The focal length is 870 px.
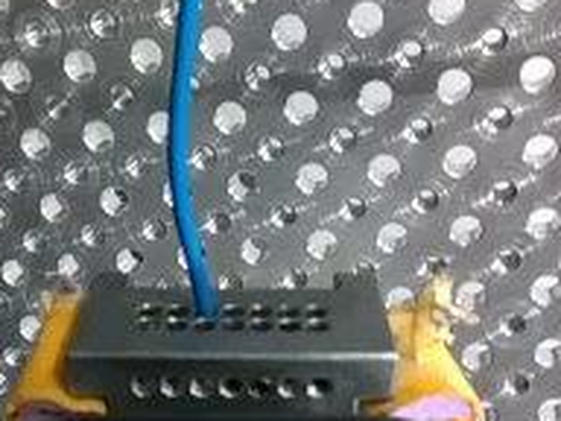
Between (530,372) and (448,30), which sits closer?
(448,30)

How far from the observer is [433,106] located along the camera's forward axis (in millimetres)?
236

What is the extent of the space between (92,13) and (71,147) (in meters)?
0.040

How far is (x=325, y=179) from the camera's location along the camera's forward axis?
0.814 ft

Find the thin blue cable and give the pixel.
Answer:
(185,103)

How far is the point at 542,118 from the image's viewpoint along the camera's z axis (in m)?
0.233

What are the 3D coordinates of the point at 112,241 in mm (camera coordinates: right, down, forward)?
(-52, 9, 266)

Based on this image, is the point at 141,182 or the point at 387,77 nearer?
the point at 387,77

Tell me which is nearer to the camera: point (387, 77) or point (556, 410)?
point (387, 77)

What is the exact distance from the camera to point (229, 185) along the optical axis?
0.830 ft

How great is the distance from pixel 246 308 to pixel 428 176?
0.131 m

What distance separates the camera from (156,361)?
0.112 meters

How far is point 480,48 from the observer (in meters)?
0.229

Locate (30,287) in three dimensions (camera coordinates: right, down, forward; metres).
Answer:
(-0.081, 0.025, 0.277)

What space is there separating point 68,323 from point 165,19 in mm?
133

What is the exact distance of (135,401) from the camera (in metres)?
0.115

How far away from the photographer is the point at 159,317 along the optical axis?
12.0 cm

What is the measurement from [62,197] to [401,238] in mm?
102
